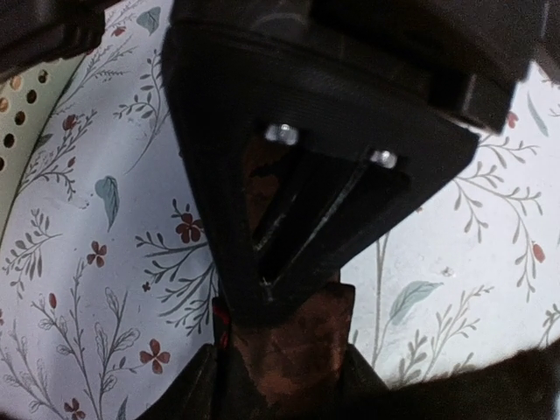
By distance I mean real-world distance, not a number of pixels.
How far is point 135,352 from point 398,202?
118 mm

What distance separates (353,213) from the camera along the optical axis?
0.230ft

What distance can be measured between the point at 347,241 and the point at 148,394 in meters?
0.107

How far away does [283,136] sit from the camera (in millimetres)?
48

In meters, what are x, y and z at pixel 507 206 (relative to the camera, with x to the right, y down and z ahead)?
(0.111, 0.001, 0.115)

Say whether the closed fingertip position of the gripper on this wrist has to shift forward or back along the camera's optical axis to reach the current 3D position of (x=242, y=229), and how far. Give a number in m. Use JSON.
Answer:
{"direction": "back", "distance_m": 0.033}

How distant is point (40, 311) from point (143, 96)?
129mm

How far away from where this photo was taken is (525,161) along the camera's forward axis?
0.121 metres

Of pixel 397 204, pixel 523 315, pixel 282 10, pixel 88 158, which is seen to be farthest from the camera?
pixel 88 158

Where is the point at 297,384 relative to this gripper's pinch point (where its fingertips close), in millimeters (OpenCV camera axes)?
(6, 4, -12)

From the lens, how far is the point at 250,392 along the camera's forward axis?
3.28 inches

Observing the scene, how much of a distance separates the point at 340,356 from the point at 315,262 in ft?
0.117

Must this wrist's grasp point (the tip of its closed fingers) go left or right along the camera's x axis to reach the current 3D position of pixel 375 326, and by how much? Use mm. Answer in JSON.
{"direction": "right", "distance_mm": 38}

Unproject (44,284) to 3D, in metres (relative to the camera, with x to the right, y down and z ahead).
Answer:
(-0.121, 0.041, 0.119)

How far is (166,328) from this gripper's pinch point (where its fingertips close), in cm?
4.9

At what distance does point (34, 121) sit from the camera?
0.135 m

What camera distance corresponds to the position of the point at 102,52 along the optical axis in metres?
0.162

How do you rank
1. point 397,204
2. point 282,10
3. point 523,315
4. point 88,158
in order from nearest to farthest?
1. point 282,10
2. point 397,204
3. point 523,315
4. point 88,158

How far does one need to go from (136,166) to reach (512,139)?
7.75 inches

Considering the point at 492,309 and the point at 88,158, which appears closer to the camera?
the point at 492,309

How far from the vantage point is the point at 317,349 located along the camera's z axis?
85 millimetres

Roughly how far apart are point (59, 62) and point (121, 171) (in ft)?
0.316

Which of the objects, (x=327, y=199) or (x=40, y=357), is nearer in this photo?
(x=327, y=199)

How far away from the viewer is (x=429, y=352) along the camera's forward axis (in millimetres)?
101

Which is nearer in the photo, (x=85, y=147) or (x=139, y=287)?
(x=139, y=287)

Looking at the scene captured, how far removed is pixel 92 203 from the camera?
0.130 meters

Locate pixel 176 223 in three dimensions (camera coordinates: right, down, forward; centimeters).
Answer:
(-4.4, 0.8, 12.4)
